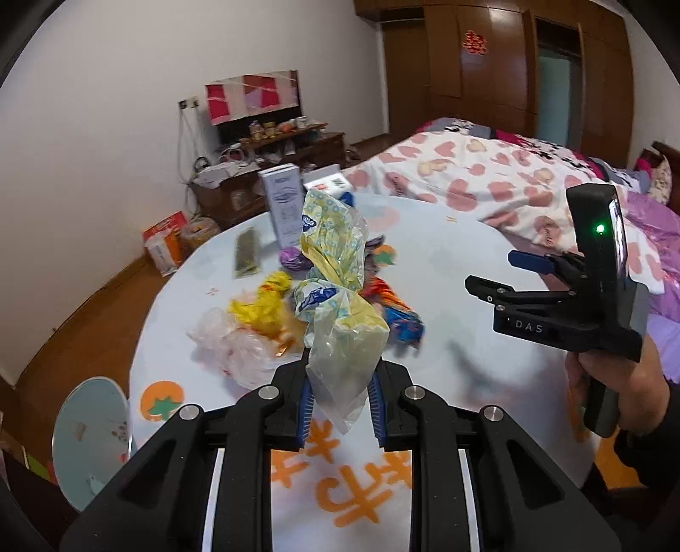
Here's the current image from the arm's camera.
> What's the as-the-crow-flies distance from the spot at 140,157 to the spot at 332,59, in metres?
about 2.37m
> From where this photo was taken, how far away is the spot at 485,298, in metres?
about 0.20m
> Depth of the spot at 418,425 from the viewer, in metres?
about 0.06m
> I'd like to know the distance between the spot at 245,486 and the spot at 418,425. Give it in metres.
about 0.05m
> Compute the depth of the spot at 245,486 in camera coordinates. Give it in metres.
about 0.04m
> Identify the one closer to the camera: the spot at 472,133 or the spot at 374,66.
the spot at 472,133
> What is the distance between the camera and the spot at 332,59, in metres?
about 2.27m
